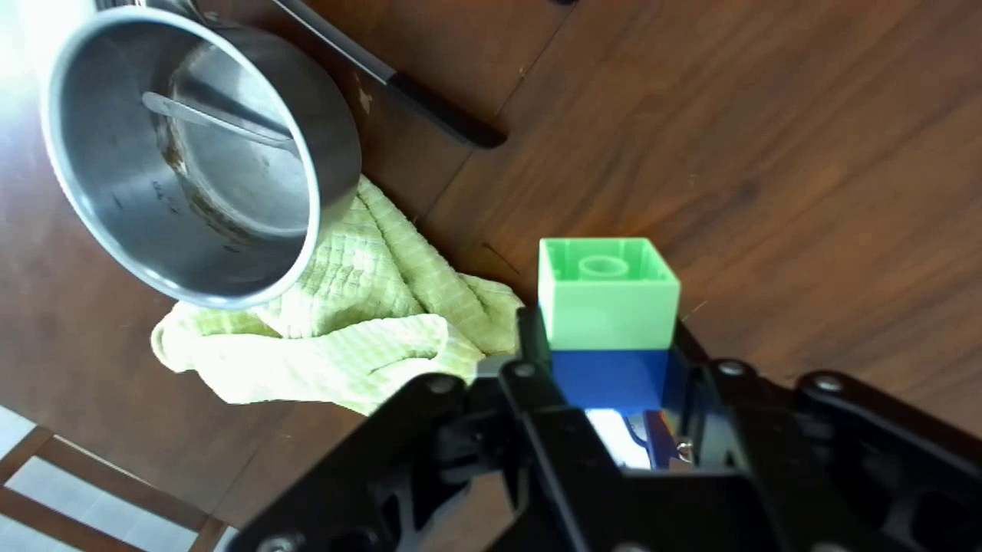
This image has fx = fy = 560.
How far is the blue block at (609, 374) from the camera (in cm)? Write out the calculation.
True size ≈ 1.6 cm
Opposite edges: (609, 351), (610, 408)
Size in the image = √((610 - 609)² + (408 - 351)²) = 57 px
Distance = focal length · true size / size in the image = 560 · 1.6 / 57 = 15.7 cm
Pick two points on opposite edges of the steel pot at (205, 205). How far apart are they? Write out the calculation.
True size ≈ 14.8 cm
Opposite edges: (61, 49), (318, 236)
Size in the image = √((318 - 61)² + (236 - 49)²) = 318 px
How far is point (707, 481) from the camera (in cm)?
9.4
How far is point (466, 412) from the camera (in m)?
0.118
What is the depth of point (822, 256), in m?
0.327
